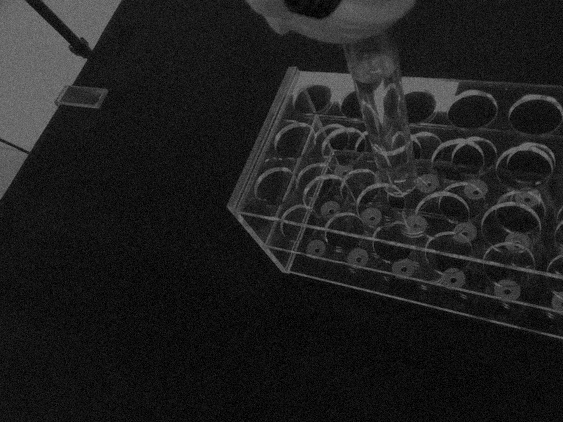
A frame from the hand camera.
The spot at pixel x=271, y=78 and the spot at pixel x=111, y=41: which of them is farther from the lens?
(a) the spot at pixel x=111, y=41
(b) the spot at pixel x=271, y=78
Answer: (a)
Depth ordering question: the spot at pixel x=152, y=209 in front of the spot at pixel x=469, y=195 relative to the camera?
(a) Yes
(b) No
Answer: (b)
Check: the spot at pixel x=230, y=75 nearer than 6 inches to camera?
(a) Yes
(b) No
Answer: (b)
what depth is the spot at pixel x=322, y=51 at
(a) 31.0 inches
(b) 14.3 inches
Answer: (b)
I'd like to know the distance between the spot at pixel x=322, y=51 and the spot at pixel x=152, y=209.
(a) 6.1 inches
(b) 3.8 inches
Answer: (a)
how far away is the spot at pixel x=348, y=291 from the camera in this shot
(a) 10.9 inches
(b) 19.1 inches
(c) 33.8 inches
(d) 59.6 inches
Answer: (a)
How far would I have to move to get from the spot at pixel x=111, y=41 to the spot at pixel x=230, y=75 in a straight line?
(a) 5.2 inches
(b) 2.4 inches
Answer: (a)
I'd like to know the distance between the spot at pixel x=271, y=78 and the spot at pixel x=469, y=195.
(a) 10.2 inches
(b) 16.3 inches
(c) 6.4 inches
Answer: (c)
